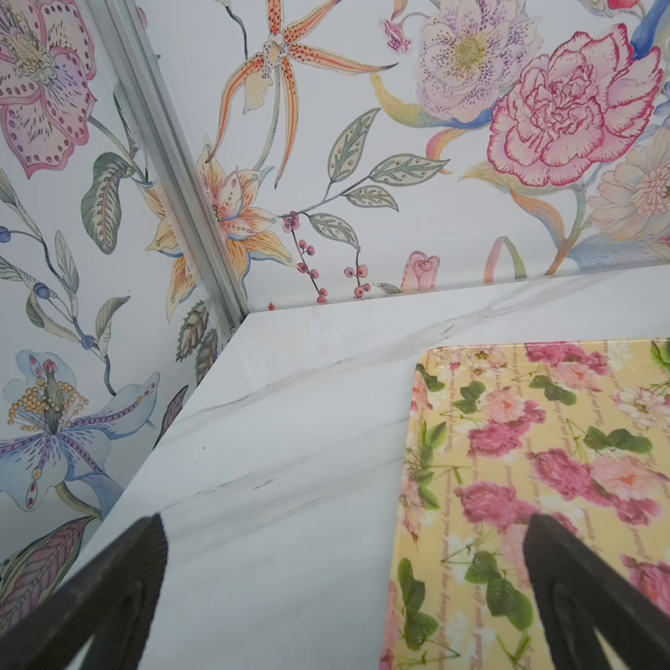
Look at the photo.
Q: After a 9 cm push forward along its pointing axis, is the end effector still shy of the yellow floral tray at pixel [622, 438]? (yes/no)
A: Yes
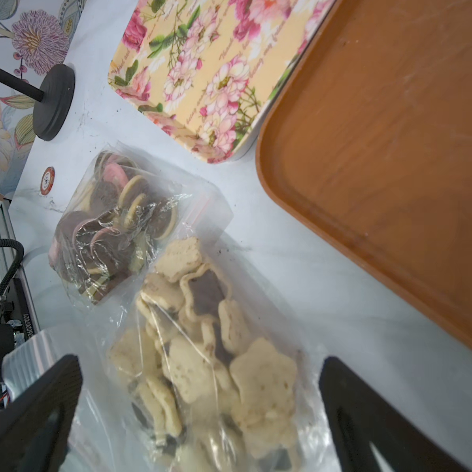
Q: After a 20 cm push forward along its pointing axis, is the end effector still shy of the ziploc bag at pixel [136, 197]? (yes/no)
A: No
